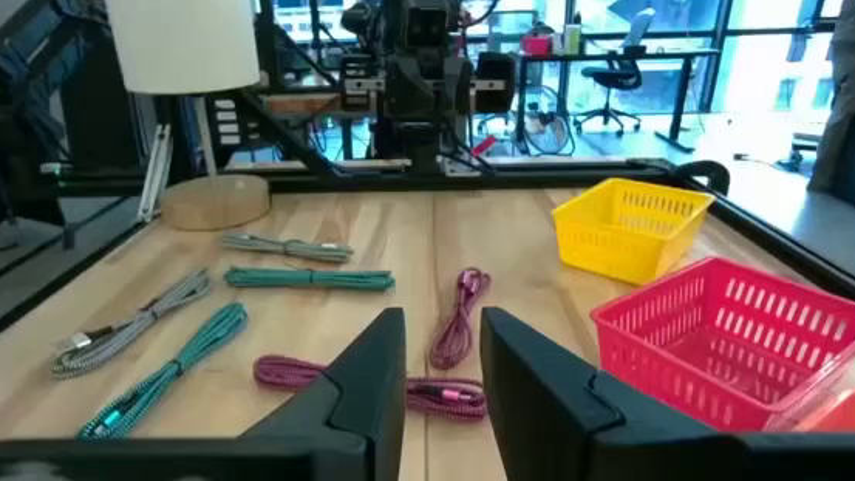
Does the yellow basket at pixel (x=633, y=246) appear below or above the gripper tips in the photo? above
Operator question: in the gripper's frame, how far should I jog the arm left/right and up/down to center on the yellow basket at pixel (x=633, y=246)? right by 196 mm and down by 102 mm
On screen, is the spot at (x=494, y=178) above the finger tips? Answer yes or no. yes
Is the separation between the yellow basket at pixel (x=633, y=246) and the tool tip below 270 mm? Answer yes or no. no
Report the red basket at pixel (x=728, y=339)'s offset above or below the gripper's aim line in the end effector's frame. down by 140 mm
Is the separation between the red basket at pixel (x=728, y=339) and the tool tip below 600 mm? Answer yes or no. yes
